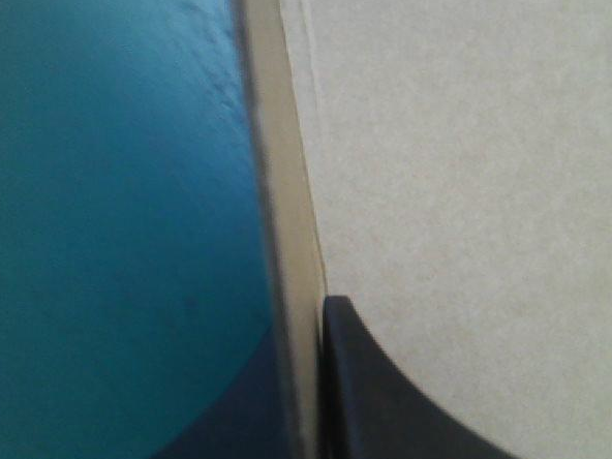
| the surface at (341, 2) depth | 24.7 centimeters |
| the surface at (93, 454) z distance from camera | 26.5 centimeters |
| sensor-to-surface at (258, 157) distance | 25.2 centimeters |
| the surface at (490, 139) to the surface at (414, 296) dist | 8.2 centimeters |
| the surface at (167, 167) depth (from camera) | 25.8 centimeters |
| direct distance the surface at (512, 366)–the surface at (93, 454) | 20.8 centimeters |
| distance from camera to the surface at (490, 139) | 23.9 centimeters |
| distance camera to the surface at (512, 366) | 23.8 centimeters |
